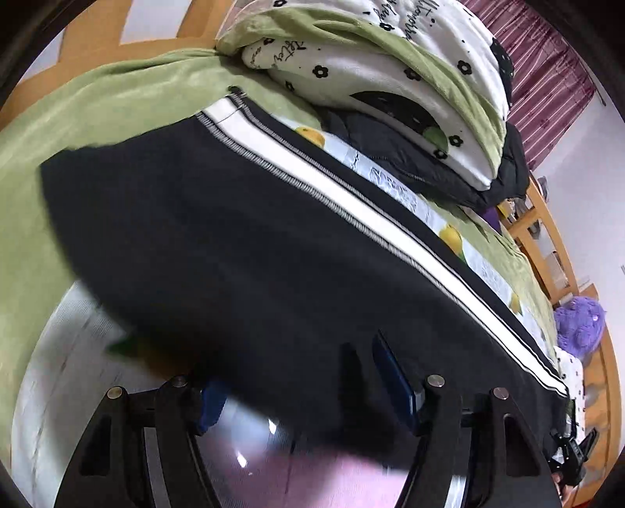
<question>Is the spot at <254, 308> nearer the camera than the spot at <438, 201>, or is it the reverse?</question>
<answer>the spot at <254, 308></answer>
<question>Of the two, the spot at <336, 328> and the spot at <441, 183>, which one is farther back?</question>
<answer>the spot at <441, 183></answer>
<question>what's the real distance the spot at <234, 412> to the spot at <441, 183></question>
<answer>~42.6 centimeters</answer>
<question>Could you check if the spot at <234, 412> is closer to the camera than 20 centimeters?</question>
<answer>yes</answer>
